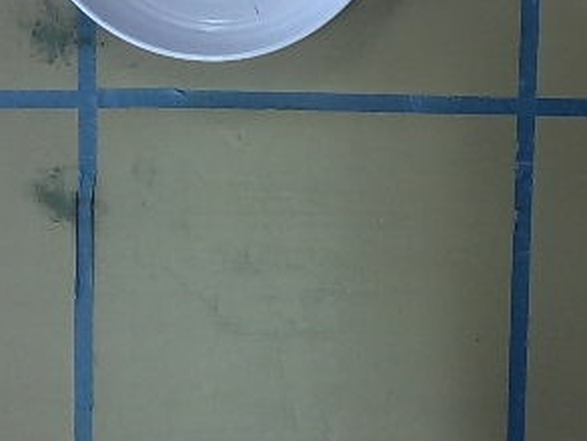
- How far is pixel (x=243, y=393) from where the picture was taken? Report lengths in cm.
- Approx. 52.8 centimetres
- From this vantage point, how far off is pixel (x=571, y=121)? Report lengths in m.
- Approx. 0.488 metres
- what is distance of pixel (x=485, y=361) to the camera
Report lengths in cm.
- Approx. 51.2 centimetres
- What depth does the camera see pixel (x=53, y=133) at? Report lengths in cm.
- Approx. 51.8 centimetres
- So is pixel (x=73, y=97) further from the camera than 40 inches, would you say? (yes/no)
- No
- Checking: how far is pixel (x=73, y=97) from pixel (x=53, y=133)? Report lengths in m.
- Approx. 0.023 metres
